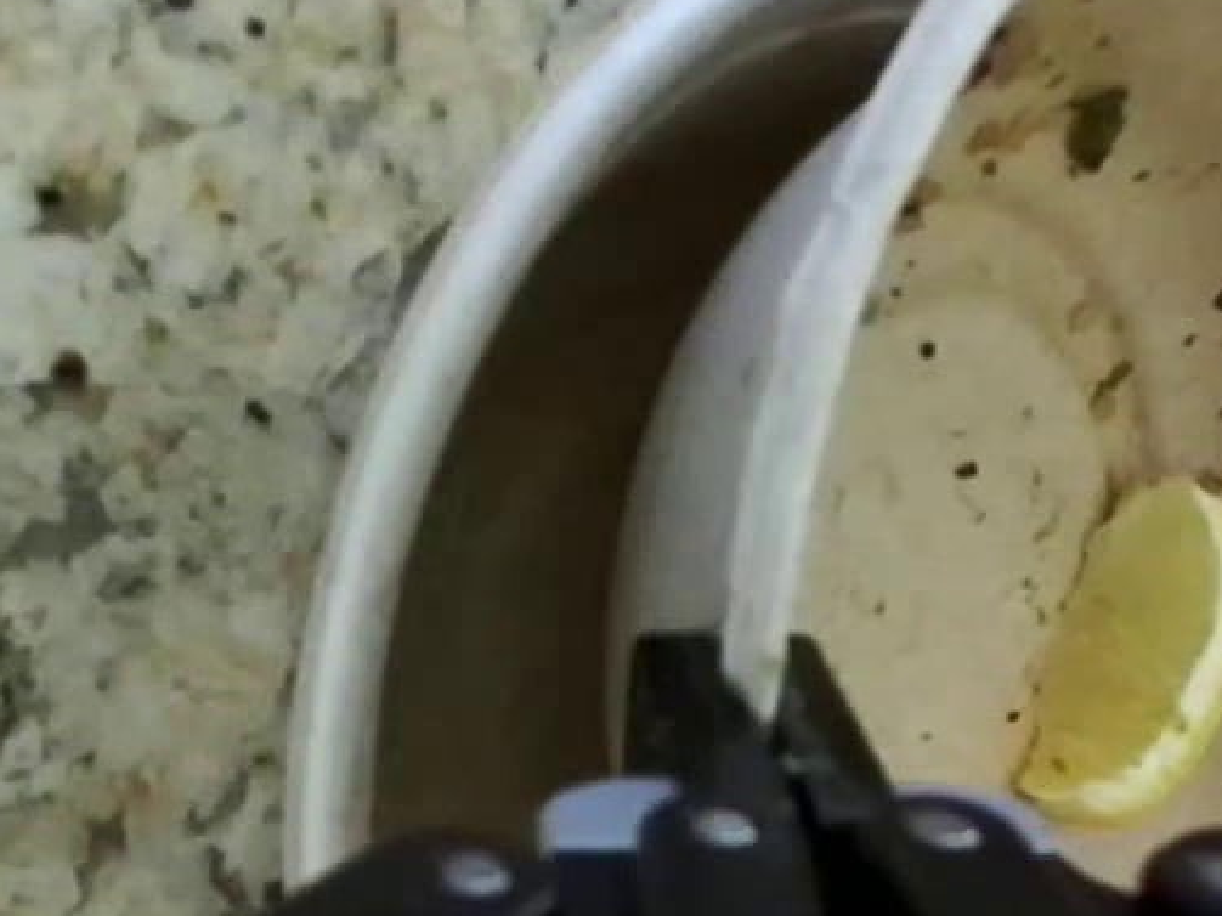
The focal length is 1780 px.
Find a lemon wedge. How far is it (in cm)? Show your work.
Location: (1143, 666)
Edge pixels: (1082, 825), (1209, 491)
Size in the image = √((1209 - 1082)² + (825 - 491)²) = 357 px
True size ≈ 5.5 cm
Depth = focal length · true size / size in the image = 1780 · 5.5 / 357 = 27.4 cm
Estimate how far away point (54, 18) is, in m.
0.214
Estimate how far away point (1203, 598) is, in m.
0.272
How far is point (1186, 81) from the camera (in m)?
0.249
